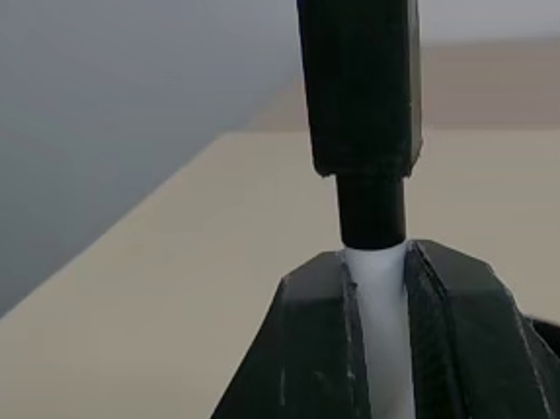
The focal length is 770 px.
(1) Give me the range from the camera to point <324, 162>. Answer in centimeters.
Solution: 9.4
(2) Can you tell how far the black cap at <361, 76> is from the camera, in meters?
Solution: 0.089
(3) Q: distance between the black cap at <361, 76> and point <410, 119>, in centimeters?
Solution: 0.8
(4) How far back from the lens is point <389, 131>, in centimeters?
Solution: 9.0
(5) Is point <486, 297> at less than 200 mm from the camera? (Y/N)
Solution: Y
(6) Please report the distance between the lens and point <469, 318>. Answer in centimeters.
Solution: 7.4
